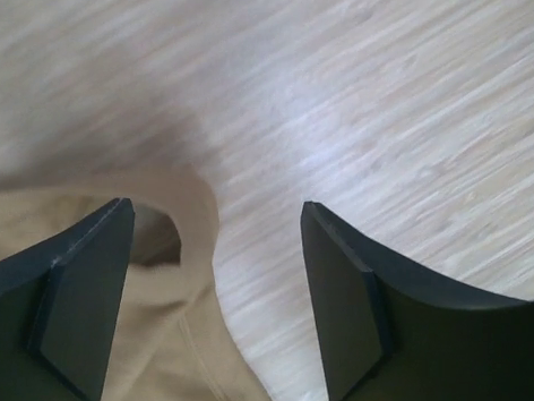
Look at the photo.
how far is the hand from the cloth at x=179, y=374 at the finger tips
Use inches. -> 5.5 inches.
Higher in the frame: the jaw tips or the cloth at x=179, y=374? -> The jaw tips.
